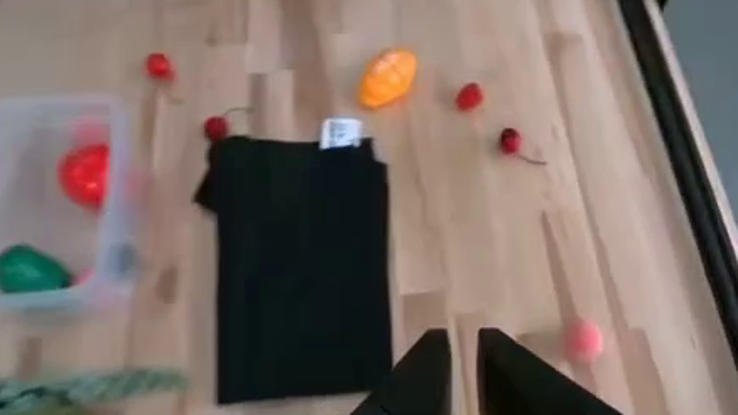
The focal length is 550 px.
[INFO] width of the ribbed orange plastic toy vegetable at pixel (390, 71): 45mm
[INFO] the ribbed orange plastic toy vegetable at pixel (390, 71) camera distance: 527mm
